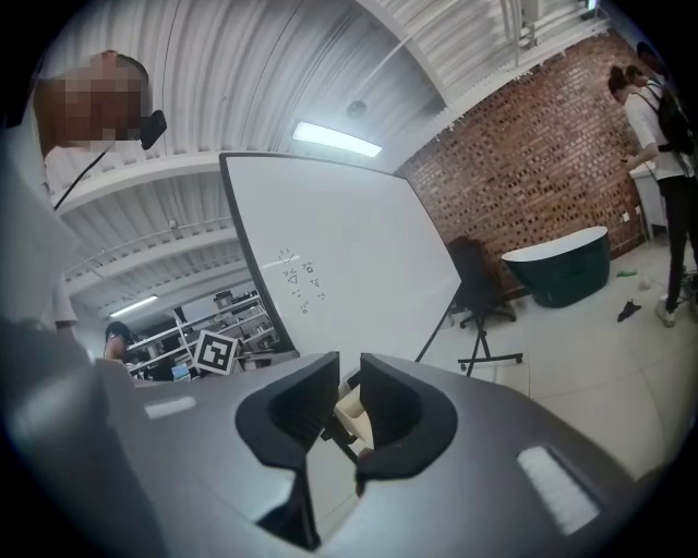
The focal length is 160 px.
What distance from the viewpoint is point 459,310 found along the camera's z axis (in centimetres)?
214.4

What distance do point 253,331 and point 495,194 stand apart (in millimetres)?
4835

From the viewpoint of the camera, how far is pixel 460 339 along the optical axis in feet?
5.20

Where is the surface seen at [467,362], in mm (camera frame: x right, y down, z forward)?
(1063, 791, 1210)

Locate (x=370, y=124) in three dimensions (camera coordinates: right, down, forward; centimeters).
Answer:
(25.1, -190.4, 164.0)

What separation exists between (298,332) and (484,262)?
7.187 feet

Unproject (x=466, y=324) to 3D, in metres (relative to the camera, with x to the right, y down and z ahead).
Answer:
(1.465, 0.618, 1.789)

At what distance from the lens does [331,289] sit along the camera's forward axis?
1.240ft

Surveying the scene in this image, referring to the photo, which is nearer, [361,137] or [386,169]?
[361,137]

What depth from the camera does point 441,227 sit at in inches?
80.34

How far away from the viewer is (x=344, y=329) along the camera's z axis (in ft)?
1.21

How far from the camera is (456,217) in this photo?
1.86 m

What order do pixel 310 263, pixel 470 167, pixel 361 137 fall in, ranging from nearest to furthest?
1. pixel 310 263
2. pixel 470 167
3. pixel 361 137

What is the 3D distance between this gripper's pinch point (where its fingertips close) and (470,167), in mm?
2449

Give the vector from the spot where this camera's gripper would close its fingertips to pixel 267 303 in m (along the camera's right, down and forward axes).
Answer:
(-0.161, 0.004, 0.205)

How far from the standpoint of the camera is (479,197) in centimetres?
158.3

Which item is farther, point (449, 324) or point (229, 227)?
point (229, 227)

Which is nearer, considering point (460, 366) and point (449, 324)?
point (460, 366)

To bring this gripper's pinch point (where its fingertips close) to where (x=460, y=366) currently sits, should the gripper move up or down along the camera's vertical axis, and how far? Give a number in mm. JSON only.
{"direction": "down", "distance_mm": 780}

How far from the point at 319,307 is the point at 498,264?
2.33m

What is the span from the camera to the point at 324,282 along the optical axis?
1.223 ft

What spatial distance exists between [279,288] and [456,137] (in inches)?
100.22

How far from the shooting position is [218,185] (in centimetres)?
147.1

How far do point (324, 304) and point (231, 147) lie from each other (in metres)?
1.88

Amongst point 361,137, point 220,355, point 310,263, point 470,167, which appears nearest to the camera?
point 220,355

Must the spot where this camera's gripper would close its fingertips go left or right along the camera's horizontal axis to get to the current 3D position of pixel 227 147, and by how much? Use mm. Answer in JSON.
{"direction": "left", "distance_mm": 1174}

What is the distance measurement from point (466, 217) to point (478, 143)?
37.19 inches
